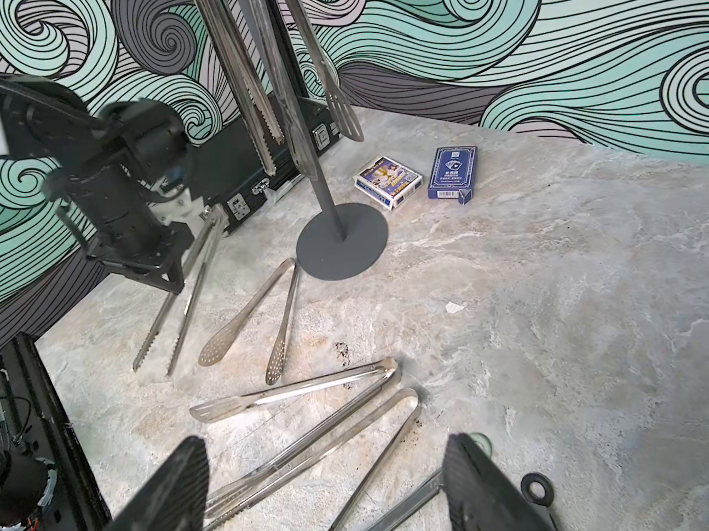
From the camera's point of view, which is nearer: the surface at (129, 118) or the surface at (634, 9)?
The surface at (129, 118)
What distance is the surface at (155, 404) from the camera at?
47 centimetres
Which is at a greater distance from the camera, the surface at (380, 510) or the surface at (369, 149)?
The surface at (369, 149)
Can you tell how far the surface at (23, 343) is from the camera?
60 centimetres
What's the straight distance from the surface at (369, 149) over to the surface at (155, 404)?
52 centimetres
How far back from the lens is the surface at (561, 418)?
37 centimetres
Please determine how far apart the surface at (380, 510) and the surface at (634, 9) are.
58 centimetres
